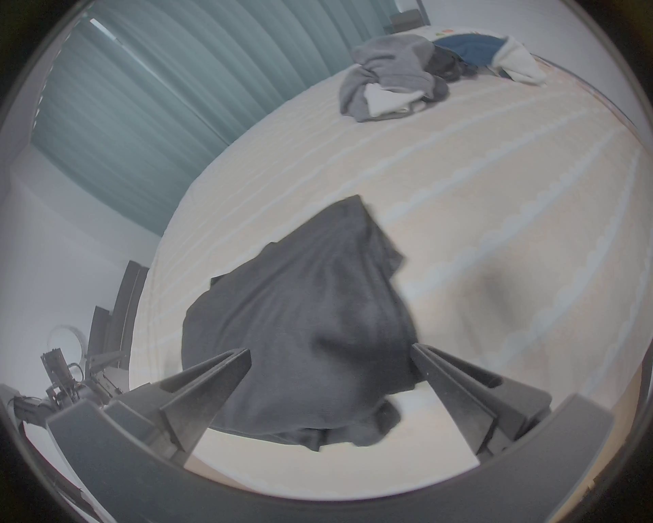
From this vantage point, how far off is point x=483, y=191?
1) 6.8 centimetres
2) 12.9 centimetres
=> 2
Calculate the distance from point x=371, y=278 to point x=483, y=191.
1) 37.9 centimetres
2) 14.3 centimetres
3) 23.3 centimetres
4) 8.8 centimetres
=> 2
If I'm looking through this camera, how far away is point x=231, y=180?
1) 24.3 centimetres
2) 48.9 centimetres
=> 2
Guess how far point x=396, y=302 is from the lens.
1) 7.9 centimetres
2) 12.3 centimetres
3) 19.2 centimetres
4) 29.9 centimetres
=> 2
What is the distance between the camera and point x=398, y=284?
1) 6.5 centimetres
2) 3.0 centimetres
3) 29.7 centimetres
4) 13.9 centimetres
=> 4
What depth would a depth sensor at the camera report for point x=266, y=214?
1) 19.8 centimetres
2) 27.9 centimetres
3) 39.4 centimetres
4) 14.0 centimetres
=> 2
How far off is point x=381, y=115 from point x=398, y=284?
1) 8.3 centimetres
2) 29.3 centimetres
3) 15.5 centimetres
=> 2
Point x=381, y=115 is how far from the camera?
1) 24.5 centimetres
2) 13.6 centimetres
=> 1
